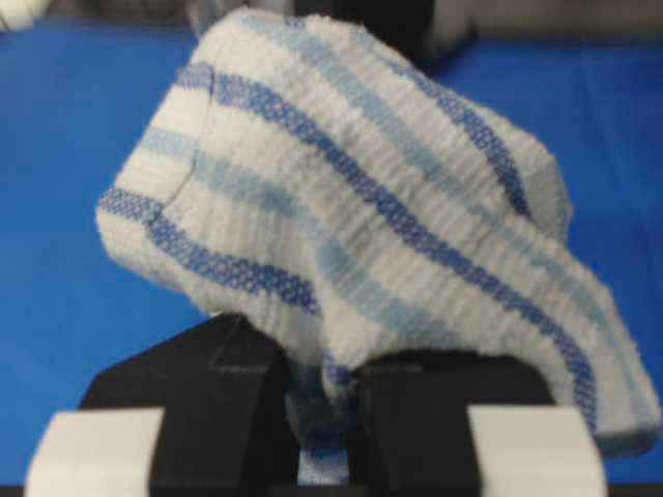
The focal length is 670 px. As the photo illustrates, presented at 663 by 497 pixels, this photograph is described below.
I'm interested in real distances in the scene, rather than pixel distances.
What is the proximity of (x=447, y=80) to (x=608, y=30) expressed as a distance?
0.157m

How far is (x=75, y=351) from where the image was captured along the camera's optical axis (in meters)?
0.385

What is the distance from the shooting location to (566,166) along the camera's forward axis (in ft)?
1.543

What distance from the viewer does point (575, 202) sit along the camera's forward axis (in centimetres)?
44.8

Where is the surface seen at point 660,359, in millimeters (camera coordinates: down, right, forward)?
(56, 184, 372)

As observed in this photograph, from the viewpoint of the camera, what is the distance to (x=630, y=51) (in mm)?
552

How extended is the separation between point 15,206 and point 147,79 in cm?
15.3

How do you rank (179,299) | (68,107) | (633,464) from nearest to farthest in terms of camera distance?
(633,464) < (179,299) < (68,107)

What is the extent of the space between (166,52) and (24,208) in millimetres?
187

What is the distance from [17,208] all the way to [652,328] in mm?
409

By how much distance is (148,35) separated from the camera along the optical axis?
1.889 ft

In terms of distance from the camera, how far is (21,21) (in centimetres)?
58.4

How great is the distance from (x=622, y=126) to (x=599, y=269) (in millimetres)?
142

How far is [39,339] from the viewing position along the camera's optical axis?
0.391 m

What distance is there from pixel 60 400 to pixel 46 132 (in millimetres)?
230

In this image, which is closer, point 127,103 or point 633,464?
point 633,464

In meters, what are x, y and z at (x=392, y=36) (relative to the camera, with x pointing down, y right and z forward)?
(-0.178, 0.052, 0.538)

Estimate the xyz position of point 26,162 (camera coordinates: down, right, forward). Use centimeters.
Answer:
(-7.0, -21.7, 48.5)

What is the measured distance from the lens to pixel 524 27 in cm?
57.5

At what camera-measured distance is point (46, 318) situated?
0.400 m

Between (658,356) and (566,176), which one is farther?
(566,176)

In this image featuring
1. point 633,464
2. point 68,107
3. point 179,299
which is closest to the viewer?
point 633,464

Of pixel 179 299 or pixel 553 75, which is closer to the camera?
pixel 179 299
